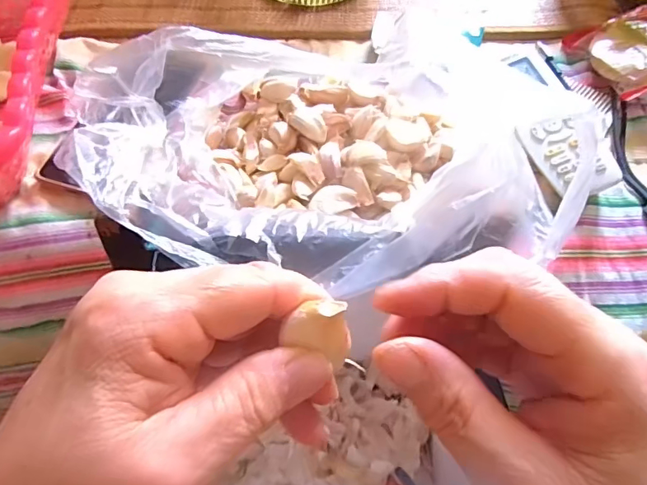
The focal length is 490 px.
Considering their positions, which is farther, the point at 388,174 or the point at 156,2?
the point at 156,2

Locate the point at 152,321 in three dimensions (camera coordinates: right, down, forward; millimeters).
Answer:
(-49, 22, 142)

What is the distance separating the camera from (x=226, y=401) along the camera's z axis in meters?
0.148

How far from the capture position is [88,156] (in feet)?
0.880

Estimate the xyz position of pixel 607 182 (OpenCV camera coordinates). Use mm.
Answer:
(206, -44, 349)

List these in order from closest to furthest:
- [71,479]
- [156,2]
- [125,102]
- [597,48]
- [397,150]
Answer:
[71,479] < [125,102] < [397,150] < [597,48] < [156,2]

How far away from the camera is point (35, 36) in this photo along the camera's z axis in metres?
0.332

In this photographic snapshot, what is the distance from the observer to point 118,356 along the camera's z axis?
141mm

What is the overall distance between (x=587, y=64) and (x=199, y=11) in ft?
1.234

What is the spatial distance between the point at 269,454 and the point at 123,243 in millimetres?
165

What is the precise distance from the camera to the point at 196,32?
1.028 feet

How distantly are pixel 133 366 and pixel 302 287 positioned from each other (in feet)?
0.182

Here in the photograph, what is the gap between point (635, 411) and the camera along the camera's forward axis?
0.449 ft

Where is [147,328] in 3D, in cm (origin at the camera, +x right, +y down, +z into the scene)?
(-5.0, 2.4, 14.2)

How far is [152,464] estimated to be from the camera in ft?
0.431

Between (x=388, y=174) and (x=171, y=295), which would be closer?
(x=171, y=295)

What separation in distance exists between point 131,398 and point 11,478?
0.114ft

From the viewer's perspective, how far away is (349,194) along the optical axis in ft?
1.136

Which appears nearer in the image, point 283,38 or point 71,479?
point 71,479

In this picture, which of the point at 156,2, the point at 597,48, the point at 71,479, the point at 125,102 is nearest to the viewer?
the point at 71,479

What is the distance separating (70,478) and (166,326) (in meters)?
0.042

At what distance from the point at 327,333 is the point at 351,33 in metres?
0.382

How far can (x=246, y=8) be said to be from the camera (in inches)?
18.83
